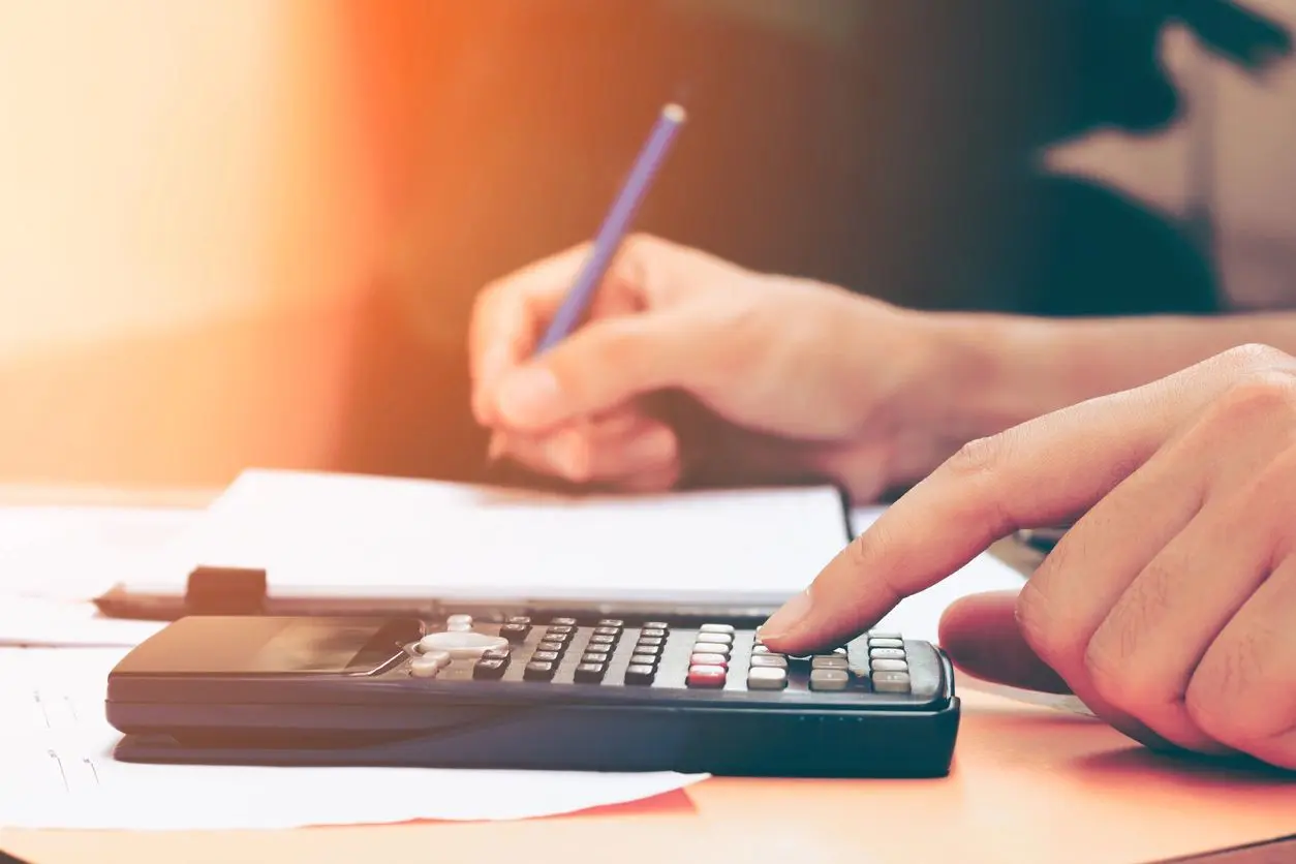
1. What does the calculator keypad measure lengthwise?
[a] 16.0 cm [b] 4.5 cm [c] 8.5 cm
[c] 8.5 cm
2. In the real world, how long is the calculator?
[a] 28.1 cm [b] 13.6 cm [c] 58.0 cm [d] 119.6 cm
[b] 13.6 cm
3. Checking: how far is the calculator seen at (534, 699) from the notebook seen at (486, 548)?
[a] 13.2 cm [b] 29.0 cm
[a] 13.2 cm
